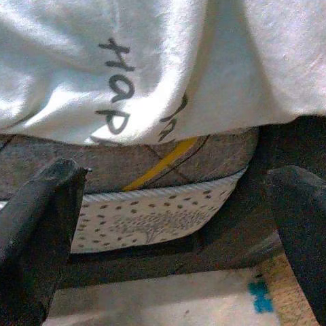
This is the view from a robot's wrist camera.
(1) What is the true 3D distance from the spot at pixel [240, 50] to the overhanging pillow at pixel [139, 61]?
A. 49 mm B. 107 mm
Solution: A
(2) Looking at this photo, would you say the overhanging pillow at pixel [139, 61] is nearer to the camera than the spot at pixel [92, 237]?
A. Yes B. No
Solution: A
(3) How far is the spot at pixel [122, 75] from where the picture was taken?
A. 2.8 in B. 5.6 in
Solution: B
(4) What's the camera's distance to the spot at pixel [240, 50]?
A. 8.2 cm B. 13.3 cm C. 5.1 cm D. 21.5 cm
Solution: B
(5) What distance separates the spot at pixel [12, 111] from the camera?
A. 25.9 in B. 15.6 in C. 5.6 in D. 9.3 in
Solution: C
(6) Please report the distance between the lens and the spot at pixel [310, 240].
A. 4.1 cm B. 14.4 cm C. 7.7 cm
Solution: C
